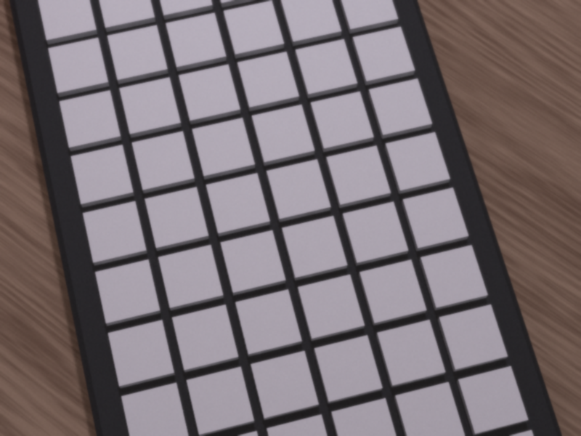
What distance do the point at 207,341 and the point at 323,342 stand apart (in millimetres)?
34

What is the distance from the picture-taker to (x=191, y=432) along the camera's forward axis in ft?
1.05

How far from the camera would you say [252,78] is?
355 millimetres

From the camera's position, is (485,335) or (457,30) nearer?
(485,335)

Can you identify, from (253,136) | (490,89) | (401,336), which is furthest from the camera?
(490,89)

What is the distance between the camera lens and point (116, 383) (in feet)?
1.07

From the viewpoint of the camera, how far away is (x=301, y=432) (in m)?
0.32

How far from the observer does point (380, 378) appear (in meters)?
0.33

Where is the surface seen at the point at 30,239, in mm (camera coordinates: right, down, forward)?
(-81, 7, 354)

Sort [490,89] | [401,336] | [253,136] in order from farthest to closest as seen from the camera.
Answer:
[490,89] → [253,136] → [401,336]

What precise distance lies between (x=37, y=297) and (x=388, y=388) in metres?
0.11

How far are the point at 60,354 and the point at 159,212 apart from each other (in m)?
0.05

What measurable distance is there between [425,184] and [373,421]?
7.5 cm

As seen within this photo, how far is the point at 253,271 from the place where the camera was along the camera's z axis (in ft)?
1.10

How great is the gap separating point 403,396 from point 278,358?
3.7 centimetres

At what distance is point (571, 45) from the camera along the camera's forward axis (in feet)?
1.25

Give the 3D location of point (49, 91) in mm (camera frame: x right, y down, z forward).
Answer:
(-76, -40, 355)

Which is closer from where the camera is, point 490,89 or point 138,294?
point 138,294

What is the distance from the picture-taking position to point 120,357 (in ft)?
1.07

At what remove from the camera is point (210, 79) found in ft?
1.16

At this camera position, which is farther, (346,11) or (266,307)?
(346,11)

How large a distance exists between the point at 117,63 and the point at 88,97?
0.048 feet

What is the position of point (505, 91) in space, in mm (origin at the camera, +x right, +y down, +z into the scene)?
(72, -42, 375)
